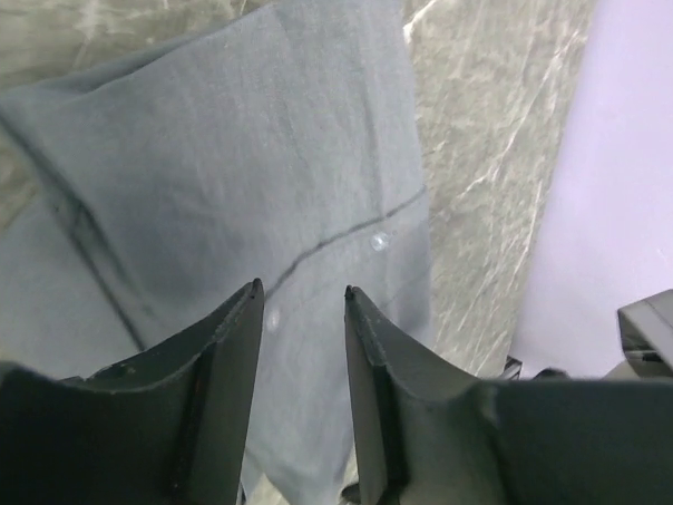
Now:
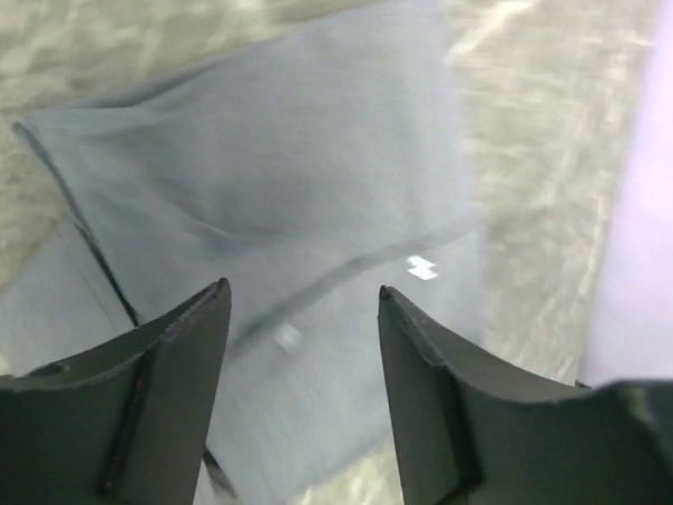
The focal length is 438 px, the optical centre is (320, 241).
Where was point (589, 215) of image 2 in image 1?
[529, 198]
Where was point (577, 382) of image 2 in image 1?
[509, 357]
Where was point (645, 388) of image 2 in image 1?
on the gripper
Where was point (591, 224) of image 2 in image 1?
[529, 207]
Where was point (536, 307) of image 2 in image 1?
[476, 279]
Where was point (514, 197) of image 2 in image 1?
[460, 170]
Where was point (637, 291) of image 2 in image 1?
[567, 272]
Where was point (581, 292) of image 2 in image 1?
[517, 270]
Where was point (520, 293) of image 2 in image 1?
[463, 264]
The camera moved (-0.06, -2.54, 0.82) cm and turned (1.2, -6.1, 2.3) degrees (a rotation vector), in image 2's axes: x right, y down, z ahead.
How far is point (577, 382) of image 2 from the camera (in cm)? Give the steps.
Same point in image 1: (509, 357)
Lens distortion: small
Without the rotation = (509, 357) rotated by (-1.2, 6.1, -2.3) degrees = (574, 364)
Disparity in y = 364 − 382 = -18 px
Pixels from centre = 364 − 241 = 123 px
Depth = (focal length × move down − pixels from centre × move ahead) ÷ disparity = (438 × (-2.54) − 123 × 0.82) ÷ (-18) = (-1112.52 − 100.86) ÷ (-18) = -1213.38 ÷ (-18) = 67.4 cm
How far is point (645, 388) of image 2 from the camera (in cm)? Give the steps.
Same point in image 1: it moves with the camera, so can't triangulate
Estimated depth ≈ 3.3 cm
